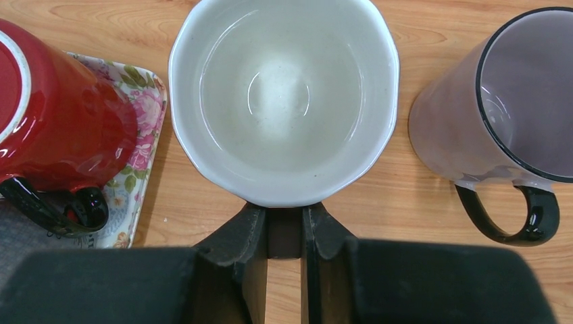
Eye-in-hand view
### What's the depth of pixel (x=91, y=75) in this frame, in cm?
Roughly 17.8 centimeters.

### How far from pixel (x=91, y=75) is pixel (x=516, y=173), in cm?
Looks like 24.6 centimeters.

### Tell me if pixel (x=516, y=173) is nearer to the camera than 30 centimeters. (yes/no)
Yes

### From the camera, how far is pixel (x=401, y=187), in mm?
Estimated at 220 millimeters.

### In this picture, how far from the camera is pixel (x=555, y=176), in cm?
Estimated at 13.6 centimeters.

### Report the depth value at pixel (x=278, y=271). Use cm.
Close to 21.1 centimeters.

